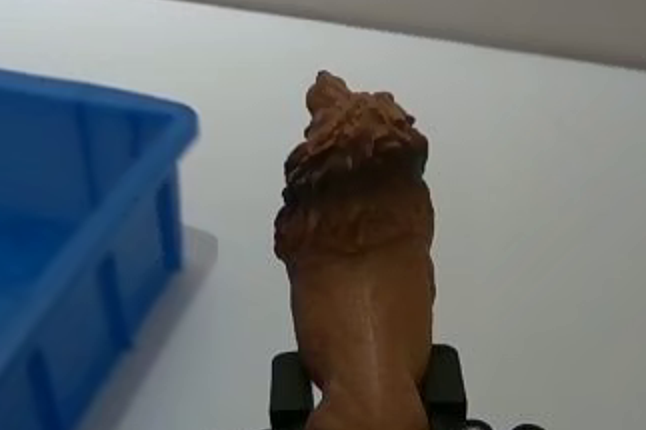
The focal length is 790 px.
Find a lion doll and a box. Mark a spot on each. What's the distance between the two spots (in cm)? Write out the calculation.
Lion doll: pixel (357, 263), depth ~ 16.1 cm
Box: pixel (9, 99), depth ~ 32.7 cm
Offset across the image ~ 15.0 cm
Depth offset = 32.7 - 16.1 = 16.6 cm
Straight-line distance = sqrt(offset across the image**2 + depth offset**2) = sqrt(15.0**2 + 16.6**2) = 22.4 cm
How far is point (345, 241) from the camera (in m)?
0.161
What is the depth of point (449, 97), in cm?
48.1
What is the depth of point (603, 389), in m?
0.311
